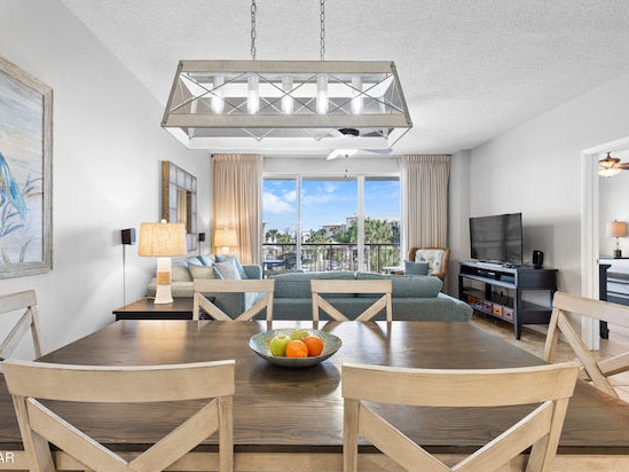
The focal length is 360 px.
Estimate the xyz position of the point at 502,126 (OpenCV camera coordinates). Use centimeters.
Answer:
(248, -145, 486)

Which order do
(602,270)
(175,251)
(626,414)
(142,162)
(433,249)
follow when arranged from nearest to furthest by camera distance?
(626,414), (175,251), (142,162), (602,270), (433,249)

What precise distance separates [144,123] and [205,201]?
241 cm

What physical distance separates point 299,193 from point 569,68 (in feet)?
14.1

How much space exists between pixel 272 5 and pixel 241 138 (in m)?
0.83

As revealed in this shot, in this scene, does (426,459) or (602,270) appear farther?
(602,270)

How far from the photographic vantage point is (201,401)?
94 cm

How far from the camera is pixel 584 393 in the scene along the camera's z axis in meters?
1.05

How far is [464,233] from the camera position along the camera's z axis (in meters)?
6.20

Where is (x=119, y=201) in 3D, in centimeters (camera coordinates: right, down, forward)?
(-160, -29, 285)

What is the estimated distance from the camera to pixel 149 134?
3.46m

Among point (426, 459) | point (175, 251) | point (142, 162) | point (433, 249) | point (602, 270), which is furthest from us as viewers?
point (433, 249)

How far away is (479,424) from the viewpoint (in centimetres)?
86

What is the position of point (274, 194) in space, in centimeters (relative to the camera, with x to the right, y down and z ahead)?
(-76, -78, 663)

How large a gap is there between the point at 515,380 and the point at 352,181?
6.23 metres

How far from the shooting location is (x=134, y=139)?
3.12m

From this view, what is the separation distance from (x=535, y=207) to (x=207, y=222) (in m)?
4.68

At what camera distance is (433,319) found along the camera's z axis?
296 cm

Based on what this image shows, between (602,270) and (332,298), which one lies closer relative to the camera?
(332,298)

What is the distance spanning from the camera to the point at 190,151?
16.2 ft

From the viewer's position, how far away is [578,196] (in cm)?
386

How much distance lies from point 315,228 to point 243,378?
5.70 m

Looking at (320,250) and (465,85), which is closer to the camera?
(465,85)
